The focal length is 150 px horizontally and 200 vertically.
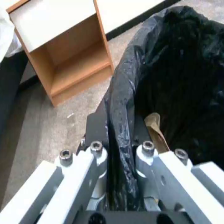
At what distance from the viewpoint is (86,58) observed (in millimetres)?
980

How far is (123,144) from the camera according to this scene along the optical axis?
0.311ft

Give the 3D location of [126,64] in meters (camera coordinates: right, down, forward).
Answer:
(0.011, -0.028, 0.123)

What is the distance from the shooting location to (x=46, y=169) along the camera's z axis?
0.254ft

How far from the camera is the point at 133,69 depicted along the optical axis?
4.76 inches

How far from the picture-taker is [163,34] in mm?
153

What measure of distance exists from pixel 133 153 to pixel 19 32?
2.562 feet

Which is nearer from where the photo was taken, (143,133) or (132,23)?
(143,133)

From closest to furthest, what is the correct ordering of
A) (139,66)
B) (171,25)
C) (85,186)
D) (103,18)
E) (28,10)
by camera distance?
(85,186) < (139,66) < (171,25) < (28,10) < (103,18)

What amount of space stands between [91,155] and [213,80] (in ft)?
0.582

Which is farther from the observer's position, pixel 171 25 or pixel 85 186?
pixel 171 25

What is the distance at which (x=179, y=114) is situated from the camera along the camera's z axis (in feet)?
0.726

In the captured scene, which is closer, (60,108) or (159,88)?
(159,88)

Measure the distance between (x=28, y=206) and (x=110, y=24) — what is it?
1195mm

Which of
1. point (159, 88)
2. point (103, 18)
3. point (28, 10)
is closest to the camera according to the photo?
point (159, 88)

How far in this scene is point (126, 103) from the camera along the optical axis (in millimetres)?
107

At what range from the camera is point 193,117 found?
0.729ft

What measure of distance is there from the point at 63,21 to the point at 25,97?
2.089ft

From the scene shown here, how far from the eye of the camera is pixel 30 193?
6.5cm

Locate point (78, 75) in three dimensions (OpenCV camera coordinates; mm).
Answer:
(-197, -158, 879)

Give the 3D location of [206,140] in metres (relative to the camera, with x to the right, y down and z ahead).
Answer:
(0.132, 0.030, 0.225)

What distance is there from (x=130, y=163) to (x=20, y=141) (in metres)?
0.898

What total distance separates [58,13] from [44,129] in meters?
0.447
